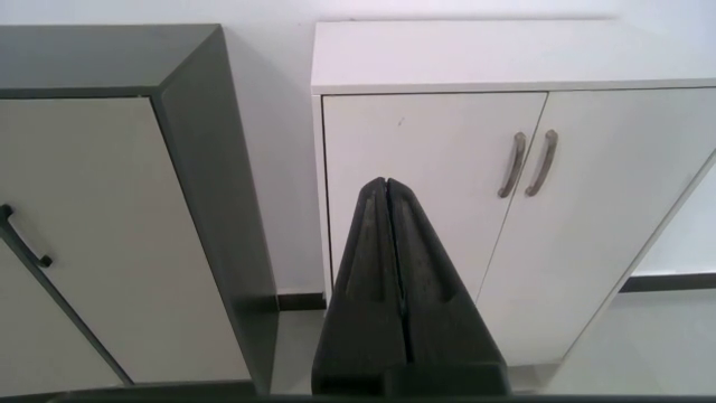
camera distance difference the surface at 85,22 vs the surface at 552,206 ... 86 millimeters
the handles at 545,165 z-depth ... 509 millimeters
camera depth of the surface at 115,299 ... 659 millimeters
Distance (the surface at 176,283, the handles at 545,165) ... 618 millimeters
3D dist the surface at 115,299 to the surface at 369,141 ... 544 millimeters
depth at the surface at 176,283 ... 639 millimeters
